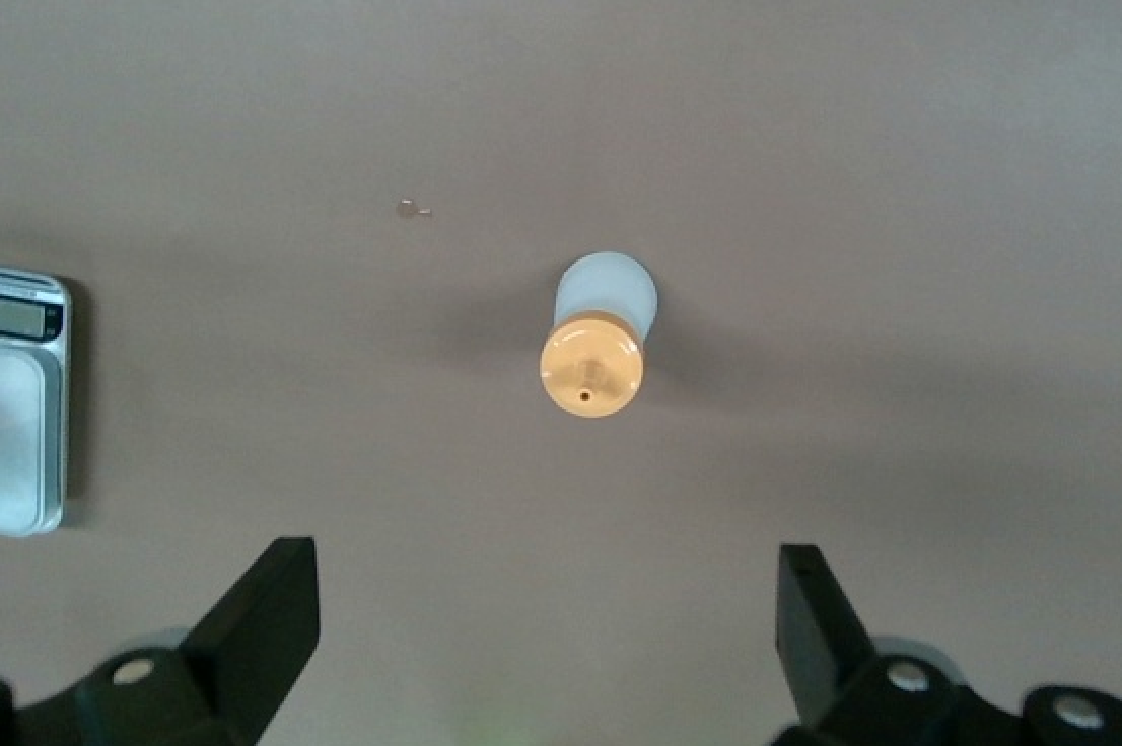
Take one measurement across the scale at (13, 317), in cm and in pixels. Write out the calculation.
Actual size ~ 19.7 cm
Edge pixels: (11, 270), (11, 534)
Size in pixels = 534 - 270 = 264 px
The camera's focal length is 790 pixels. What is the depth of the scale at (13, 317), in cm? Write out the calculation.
Depth = focal length * actual size / size in pixels = 790 * 19.7 / 264 = 59.0 cm
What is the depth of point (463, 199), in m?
0.550
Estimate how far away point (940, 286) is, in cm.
54.4
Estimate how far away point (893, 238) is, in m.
0.540
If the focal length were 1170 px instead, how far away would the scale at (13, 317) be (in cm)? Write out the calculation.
Depth = focal length * actual size / size in pixels = 1170 * 19.7 / 264 = 87.3 cm
